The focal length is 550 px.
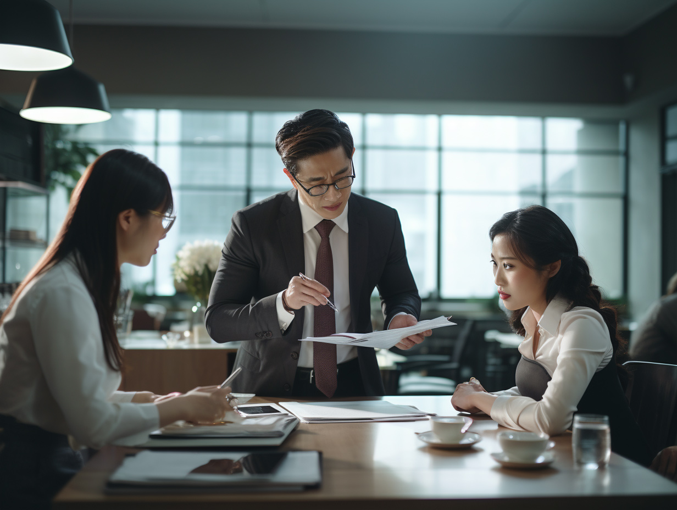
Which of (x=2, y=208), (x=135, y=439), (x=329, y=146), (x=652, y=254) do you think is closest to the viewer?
(x=135, y=439)

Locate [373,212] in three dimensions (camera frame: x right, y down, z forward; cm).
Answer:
(13, -15, 200)

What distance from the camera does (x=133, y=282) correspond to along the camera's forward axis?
7109 millimetres

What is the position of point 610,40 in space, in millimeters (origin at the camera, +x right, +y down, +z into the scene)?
(2845, -2236, 5766)

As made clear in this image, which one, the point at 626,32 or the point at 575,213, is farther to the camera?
the point at 575,213

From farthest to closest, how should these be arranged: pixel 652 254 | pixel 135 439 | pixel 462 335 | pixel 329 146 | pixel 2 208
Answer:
pixel 652 254 > pixel 2 208 > pixel 462 335 > pixel 329 146 > pixel 135 439

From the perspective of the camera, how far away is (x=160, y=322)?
5.82 m

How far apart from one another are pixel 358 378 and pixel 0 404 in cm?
107

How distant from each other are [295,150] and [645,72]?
5119 millimetres

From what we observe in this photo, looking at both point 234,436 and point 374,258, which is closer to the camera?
point 234,436

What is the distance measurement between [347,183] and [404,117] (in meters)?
6.10

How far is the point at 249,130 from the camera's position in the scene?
7438mm

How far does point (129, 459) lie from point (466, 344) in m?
3.65

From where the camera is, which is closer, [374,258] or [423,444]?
[423,444]

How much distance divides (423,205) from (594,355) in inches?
247

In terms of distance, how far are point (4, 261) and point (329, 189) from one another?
4.57 metres

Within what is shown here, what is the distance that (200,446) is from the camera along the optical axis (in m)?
1.14

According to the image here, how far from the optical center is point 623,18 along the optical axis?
17.7 feet

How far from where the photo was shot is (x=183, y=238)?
7320 millimetres

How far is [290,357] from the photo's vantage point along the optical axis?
1748 millimetres

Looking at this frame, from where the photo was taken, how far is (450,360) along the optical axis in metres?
4.38

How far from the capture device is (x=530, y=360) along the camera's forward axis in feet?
5.07

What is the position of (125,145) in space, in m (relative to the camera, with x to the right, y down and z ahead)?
(-2.68, -1.37, 6.94)
